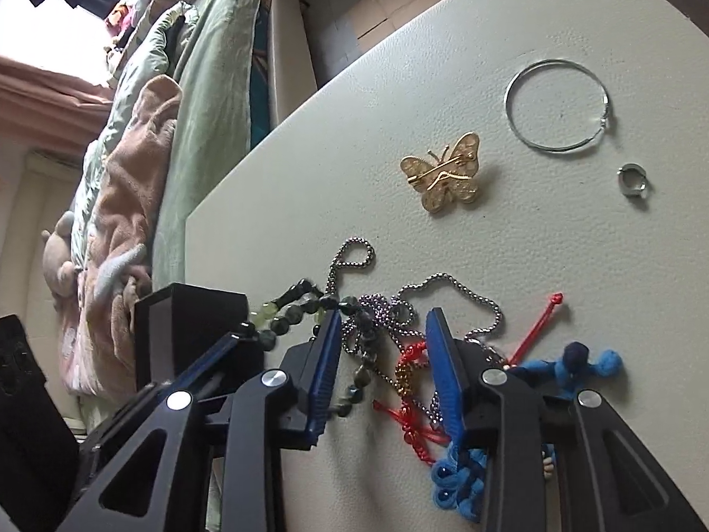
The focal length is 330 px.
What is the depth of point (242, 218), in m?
0.25
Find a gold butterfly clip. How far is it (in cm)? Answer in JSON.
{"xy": [442, 183], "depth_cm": 14.6}
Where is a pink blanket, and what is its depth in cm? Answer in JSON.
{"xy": [128, 202], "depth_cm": 39.1}
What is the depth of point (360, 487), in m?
0.14
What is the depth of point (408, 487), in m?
0.12
